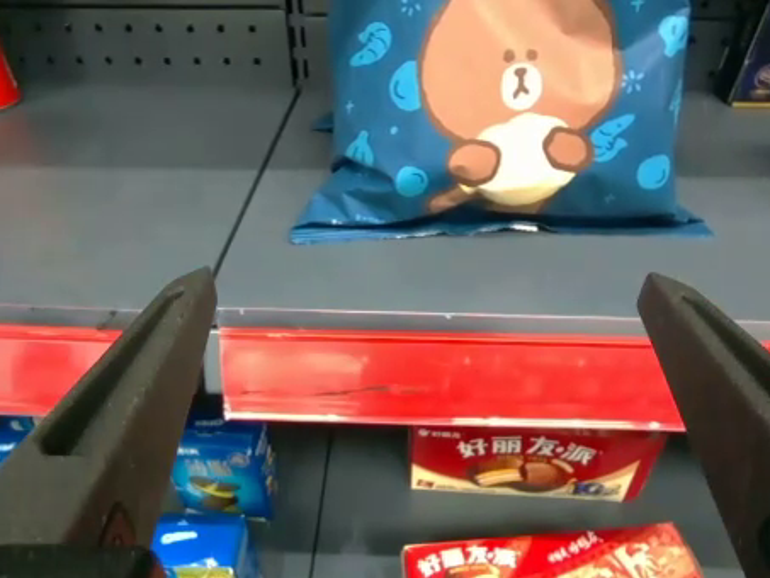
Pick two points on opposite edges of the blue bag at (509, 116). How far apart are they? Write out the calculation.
True span ≈ 17.0 cm
Edges: (334, 121), (677, 112)
Span in pixels = sqrt((677 - 334)^2 + (121 - 112)^2) = 343 px
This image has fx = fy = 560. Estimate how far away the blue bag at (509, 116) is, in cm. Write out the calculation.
Distance from the camera = focal length * true span / span in pixels = 560 * 17.0 / 343 = 27.8 cm
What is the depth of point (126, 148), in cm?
37.2
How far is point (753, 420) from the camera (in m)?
0.085
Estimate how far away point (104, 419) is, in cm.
8.1
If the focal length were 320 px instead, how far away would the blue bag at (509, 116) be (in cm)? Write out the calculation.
Distance from the camera = focal length * true span / span in pixels = 320 * 17.0 / 343 = 15.9 cm
